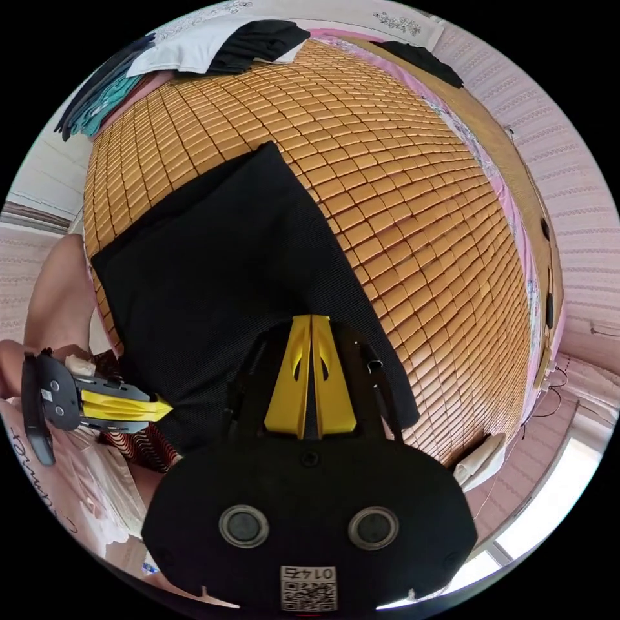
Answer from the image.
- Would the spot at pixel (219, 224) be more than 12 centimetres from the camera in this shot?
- Yes.
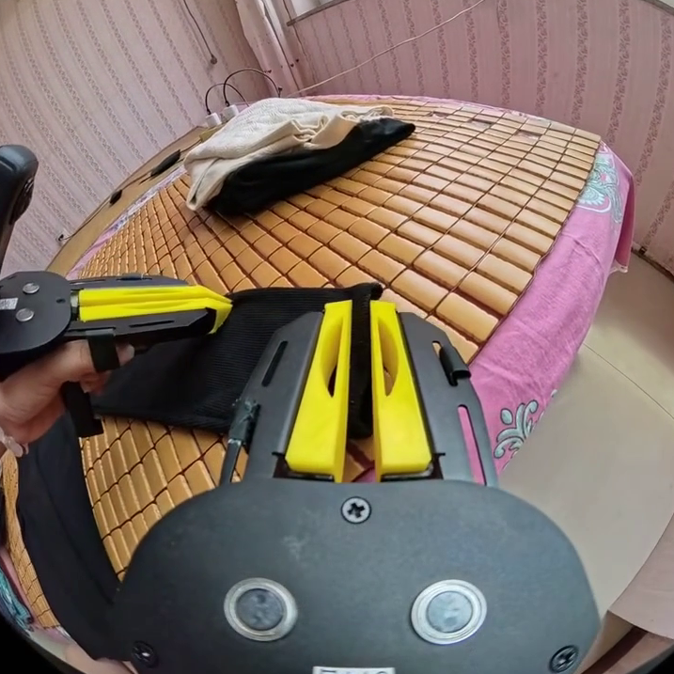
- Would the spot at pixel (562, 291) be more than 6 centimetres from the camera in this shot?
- Yes.
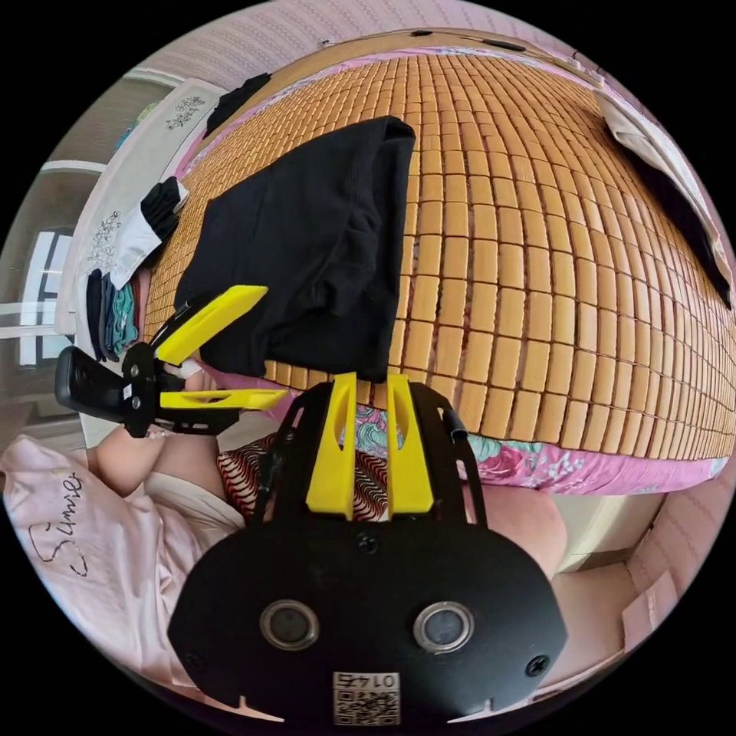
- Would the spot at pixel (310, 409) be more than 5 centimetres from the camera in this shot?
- Yes.
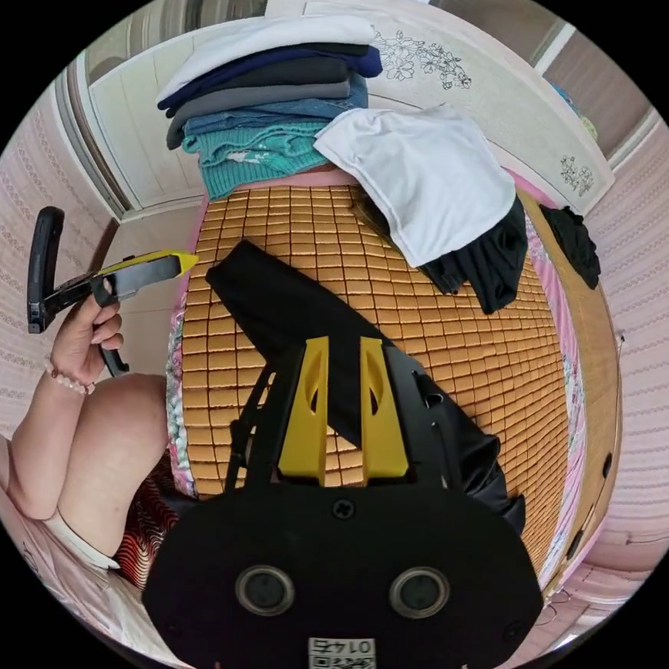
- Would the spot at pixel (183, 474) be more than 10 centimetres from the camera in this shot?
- Yes.
